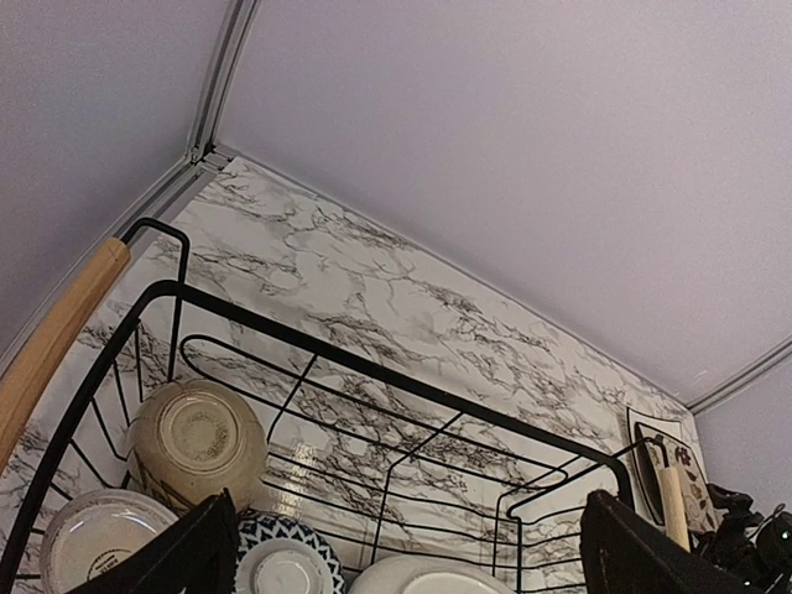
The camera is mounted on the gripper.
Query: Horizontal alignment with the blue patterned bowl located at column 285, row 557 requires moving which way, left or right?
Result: left
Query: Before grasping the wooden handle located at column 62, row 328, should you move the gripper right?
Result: no
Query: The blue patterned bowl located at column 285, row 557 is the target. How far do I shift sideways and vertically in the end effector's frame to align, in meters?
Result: 0.081 meters to the left and 0.166 meters down
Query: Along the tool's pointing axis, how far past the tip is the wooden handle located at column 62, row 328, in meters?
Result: 0.060 meters
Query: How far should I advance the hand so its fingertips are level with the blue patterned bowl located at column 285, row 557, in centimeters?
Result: 8.4 centimeters
